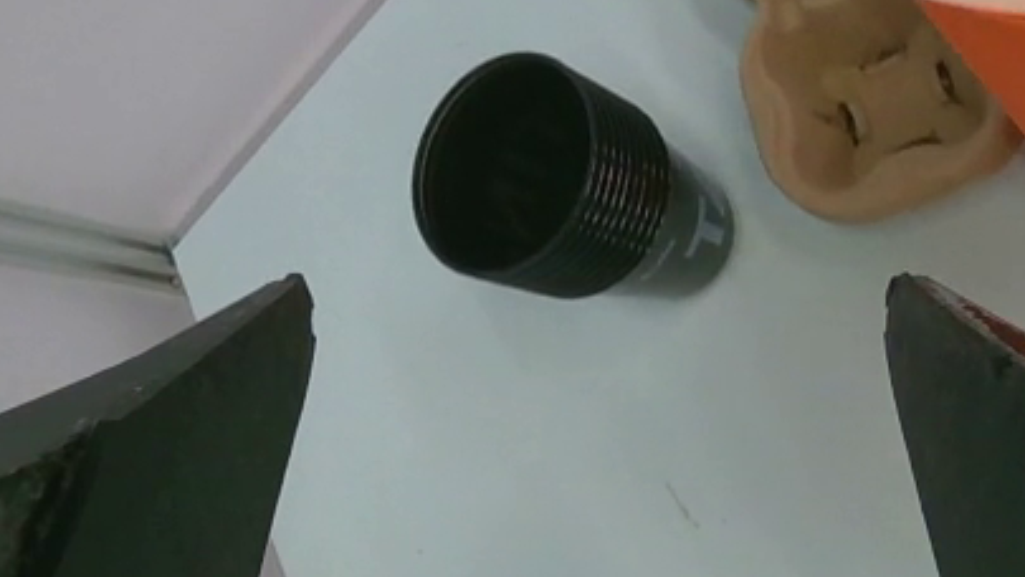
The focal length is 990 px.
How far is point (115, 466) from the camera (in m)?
0.090
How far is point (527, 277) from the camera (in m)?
0.366
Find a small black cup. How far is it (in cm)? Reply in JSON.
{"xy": [550, 188], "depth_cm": 44.4}
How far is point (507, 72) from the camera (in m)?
0.392
